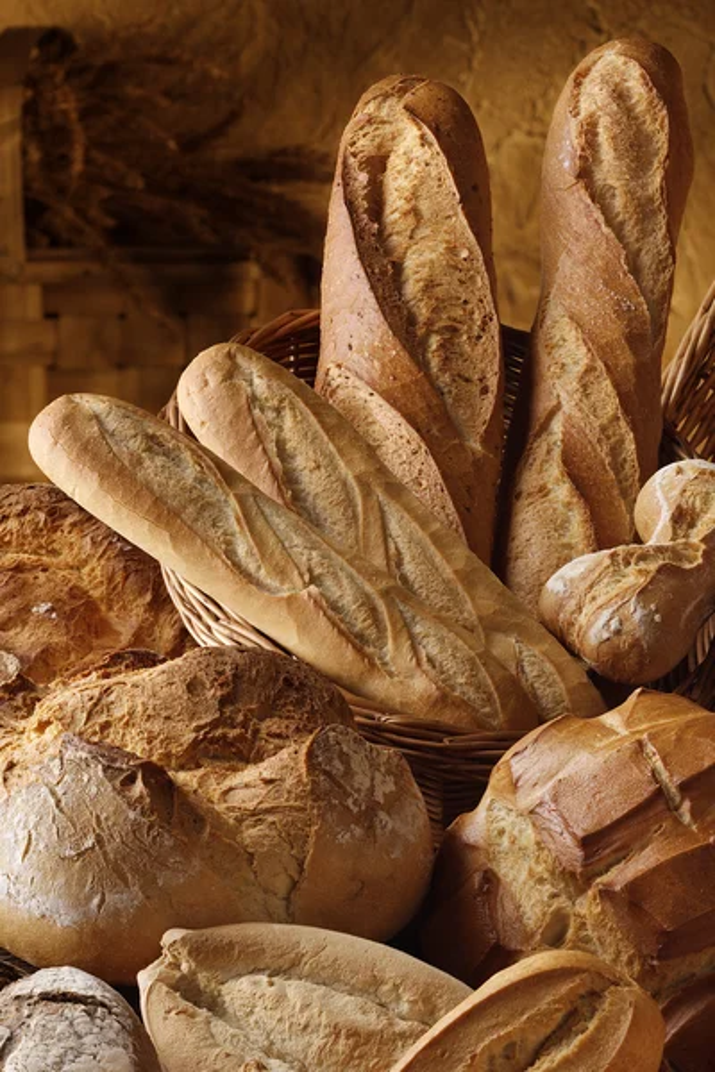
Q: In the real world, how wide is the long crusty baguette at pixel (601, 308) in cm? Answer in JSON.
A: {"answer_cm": 8}
